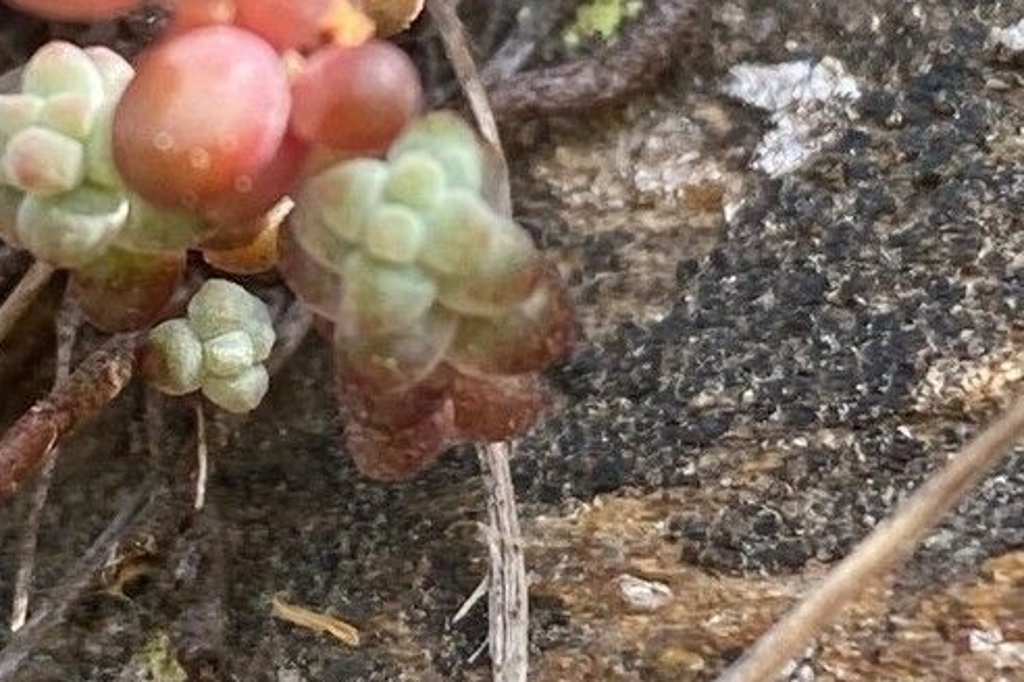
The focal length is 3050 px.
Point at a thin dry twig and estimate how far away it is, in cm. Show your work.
Position in the image: (44, 473)
Endpoints: (15, 626), (69, 302)
Apparent size = √((69 - 15)² + (626 - 302)²) = 328 px
True size ≈ 1.5 cm
Depth = focal length × true size / apparent size = 3050 × 1.5 / 328 = 13.9 cm
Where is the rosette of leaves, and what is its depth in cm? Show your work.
Position in the image: (425, 296)
Endpoints: (396, 142), (454, 441)
Apparent size = √((454 - 396)² + (441 - 142)²) = 305 px
True size ≈ 1.1 cm
Depth = focal length × true size / apparent size = 3050 × 1.1 / 305 = 11.0 cm
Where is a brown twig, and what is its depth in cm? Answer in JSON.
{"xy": [48, 427], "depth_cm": 13.1}
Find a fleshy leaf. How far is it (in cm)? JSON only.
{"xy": [128, 287], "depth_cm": 11.7}
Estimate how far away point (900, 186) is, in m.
0.135
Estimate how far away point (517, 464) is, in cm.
13.6
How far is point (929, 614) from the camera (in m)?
0.127
